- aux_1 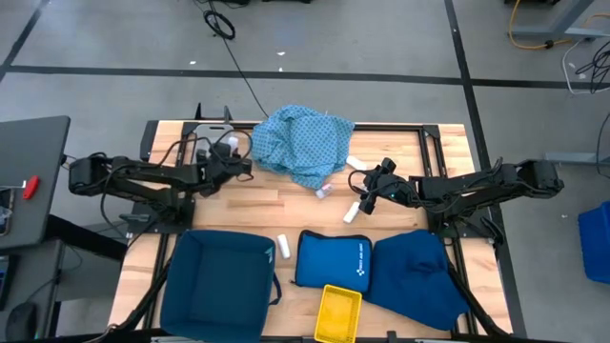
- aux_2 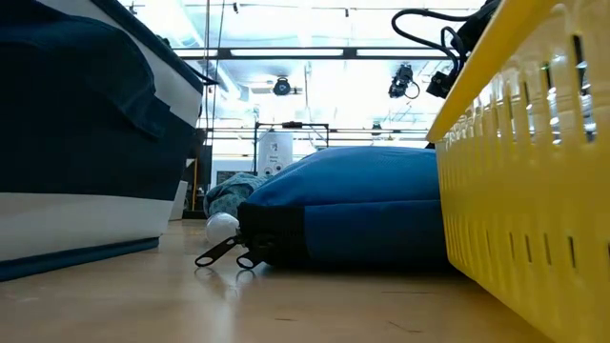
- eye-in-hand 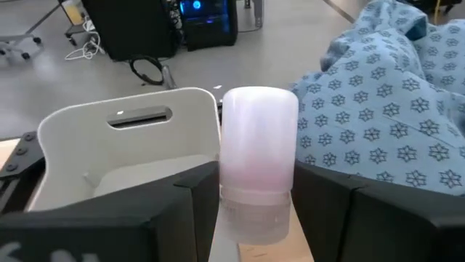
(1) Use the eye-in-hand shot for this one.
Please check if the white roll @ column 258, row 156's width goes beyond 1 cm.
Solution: Yep.
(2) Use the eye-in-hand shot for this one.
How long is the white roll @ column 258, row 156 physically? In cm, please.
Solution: I make the white roll @ column 258, row 156 about 6.0 cm.
